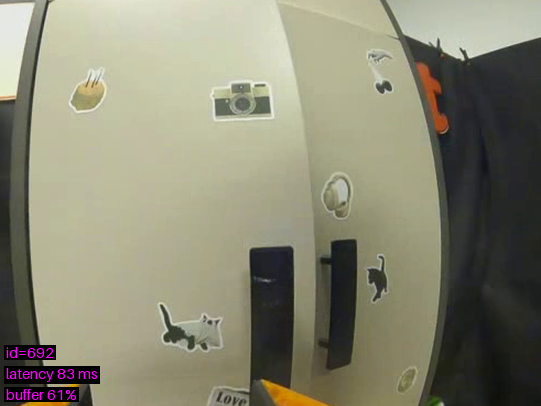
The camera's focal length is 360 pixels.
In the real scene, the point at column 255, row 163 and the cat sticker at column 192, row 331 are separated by 15 centimetres, point to point.
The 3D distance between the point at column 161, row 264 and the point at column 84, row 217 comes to 8 centimetres.
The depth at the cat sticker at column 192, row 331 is 24 centimetres.
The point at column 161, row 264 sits 25 centimetres from the camera.
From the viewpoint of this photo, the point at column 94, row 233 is 24 centimetres away.
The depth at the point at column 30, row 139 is 25 centimetres.
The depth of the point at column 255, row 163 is 26 centimetres.
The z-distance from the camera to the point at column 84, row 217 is 25 centimetres.
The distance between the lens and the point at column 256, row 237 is 25 centimetres.
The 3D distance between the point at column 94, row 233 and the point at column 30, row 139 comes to 12 centimetres.
